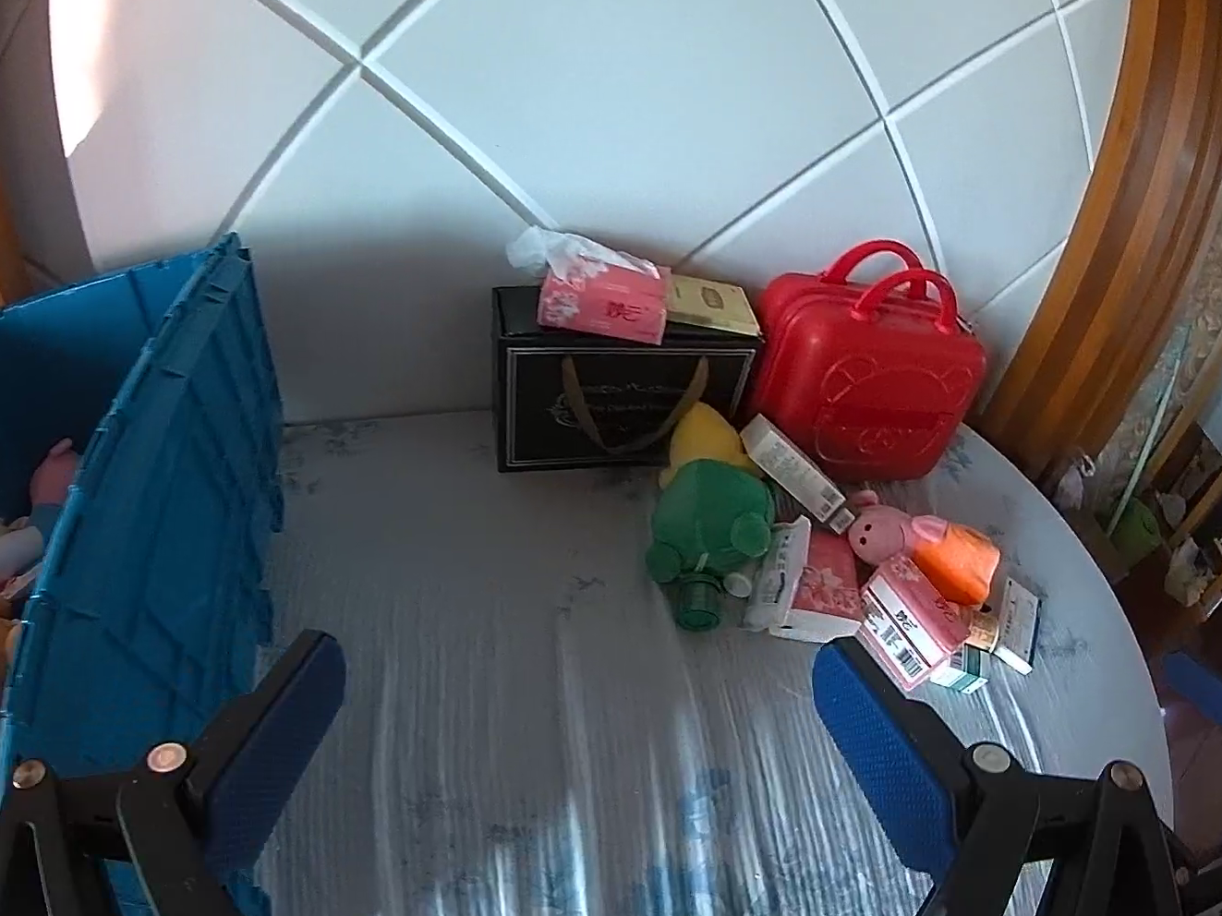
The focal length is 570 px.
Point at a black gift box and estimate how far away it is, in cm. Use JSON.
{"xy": [612, 395], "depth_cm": 58.5}
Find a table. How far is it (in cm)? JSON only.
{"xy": [529, 728], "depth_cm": 44.7}
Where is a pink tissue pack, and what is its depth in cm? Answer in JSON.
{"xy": [603, 298], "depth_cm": 50.3}
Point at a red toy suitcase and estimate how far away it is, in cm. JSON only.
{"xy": [871, 381], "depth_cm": 55.3}
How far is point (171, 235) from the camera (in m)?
0.474
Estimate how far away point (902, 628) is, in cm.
46.7
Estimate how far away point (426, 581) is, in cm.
54.2
